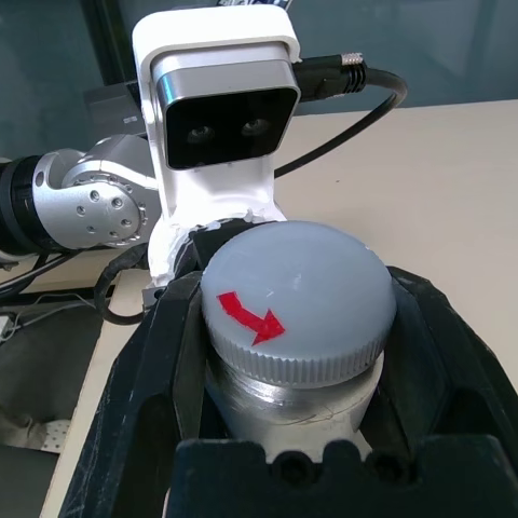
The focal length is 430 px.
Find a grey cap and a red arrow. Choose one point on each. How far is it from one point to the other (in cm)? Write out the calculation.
Grey cap: at (299, 302), depth ≈ 11.0 cm
Red arrow: at (268, 328), depth ≈ 10.8 cm
Offset in the image plane ≈ 1.0 cm
Depth offset = 11.0 - 10.8 = 0.2 cm
Straight-line distance = √(offset in the image plane² + depth offset²) = √(1.0² + 0.2²) = 1.0 cm
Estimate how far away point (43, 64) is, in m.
1.07
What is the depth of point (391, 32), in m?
1.10
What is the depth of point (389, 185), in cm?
50.3
